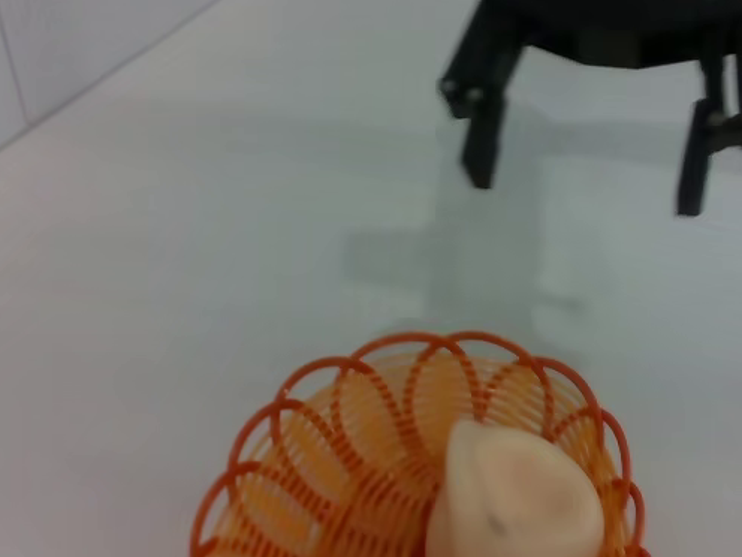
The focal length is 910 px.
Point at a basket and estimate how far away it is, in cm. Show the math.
Pixel: (277, 518)
Edges: (208, 492), (639, 492)
Size in pixels = 639 - 208 = 431 px
True size: about 16.9 cm
Depth = focal length * true size / size in pixels = 910 * 16.9 / 431 = 35.7 cm
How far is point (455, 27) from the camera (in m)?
0.788
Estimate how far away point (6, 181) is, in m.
0.564
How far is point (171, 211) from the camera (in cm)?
54.1
